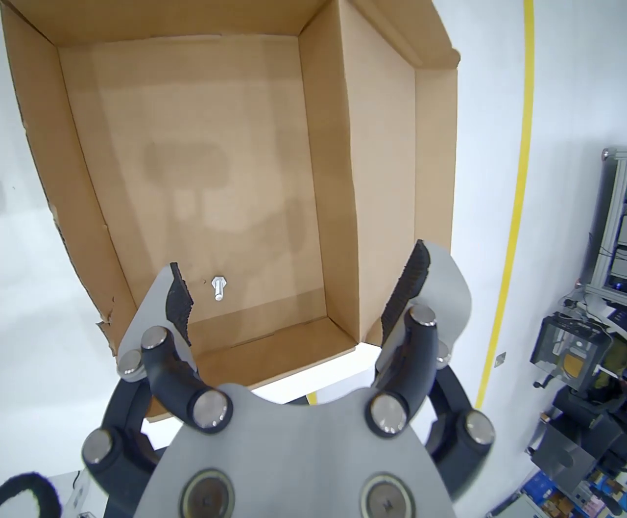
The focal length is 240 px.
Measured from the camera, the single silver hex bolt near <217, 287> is 24.7 centimeters away.
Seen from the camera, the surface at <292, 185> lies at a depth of 25.1 centimeters.
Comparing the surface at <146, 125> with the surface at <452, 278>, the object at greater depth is the surface at <146, 125>.
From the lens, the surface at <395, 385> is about 6.5 centimeters away.
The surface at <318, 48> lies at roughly 19.4 centimeters from the camera.
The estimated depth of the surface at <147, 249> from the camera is 22.3 centimeters.
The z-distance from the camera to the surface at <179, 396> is 6.4 centimeters.
